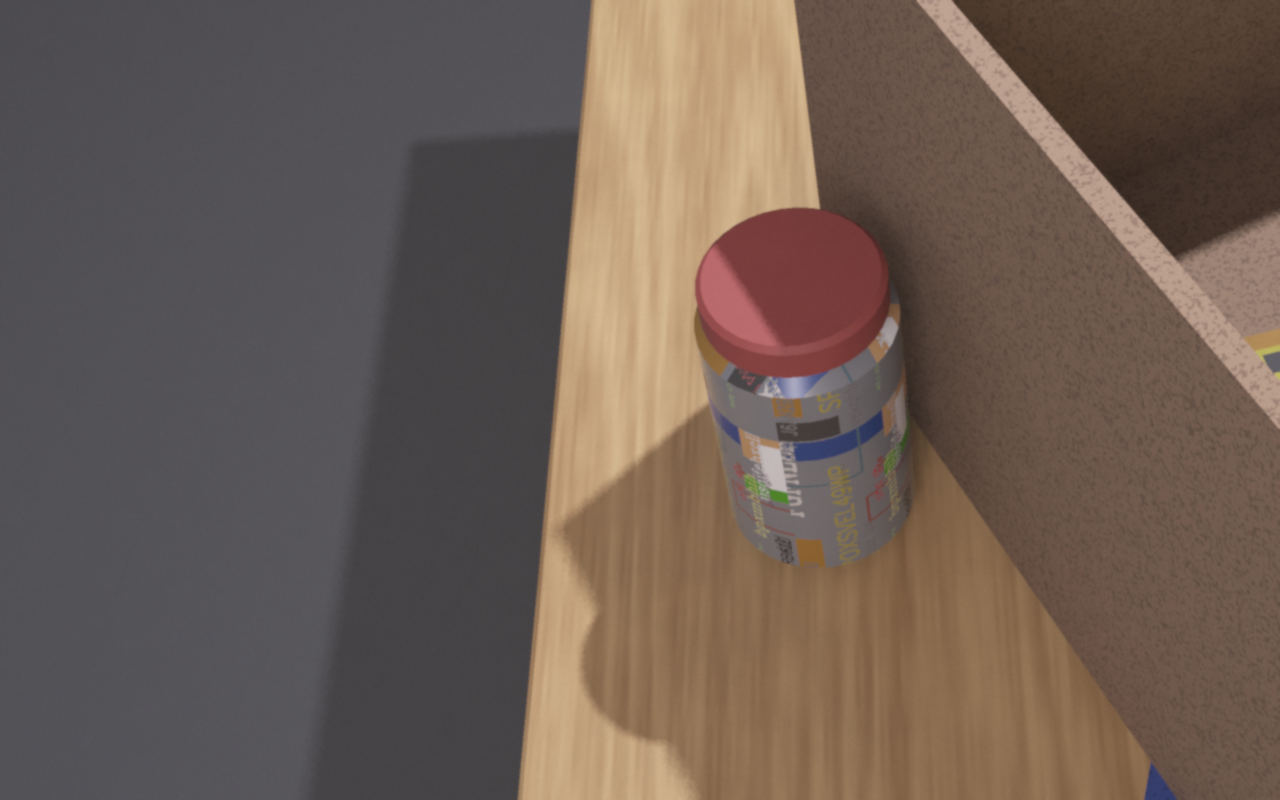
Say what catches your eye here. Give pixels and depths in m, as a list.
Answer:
- jar [806, 385]: 0.632 m

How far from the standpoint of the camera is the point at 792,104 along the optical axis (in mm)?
855

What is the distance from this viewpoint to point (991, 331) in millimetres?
621

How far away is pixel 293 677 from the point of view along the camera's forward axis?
1.637m

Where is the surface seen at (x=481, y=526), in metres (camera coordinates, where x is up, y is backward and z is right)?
(-0.104, -1.698, -0.131)

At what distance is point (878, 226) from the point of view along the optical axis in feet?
2.252

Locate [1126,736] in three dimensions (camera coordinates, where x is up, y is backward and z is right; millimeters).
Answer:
(-108, -660, 156)

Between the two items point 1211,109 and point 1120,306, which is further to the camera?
point 1211,109

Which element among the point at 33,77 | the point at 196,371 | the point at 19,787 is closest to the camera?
the point at 19,787

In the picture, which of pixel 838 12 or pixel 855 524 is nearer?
pixel 838 12

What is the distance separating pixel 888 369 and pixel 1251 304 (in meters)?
0.182

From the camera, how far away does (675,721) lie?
688mm

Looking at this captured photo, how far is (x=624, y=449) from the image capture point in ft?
2.494

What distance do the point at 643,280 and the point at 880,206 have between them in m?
0.156

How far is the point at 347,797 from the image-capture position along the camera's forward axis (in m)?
1.564

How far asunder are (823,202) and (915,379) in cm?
7.2

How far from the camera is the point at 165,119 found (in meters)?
2.062

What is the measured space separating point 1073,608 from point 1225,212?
200 mm
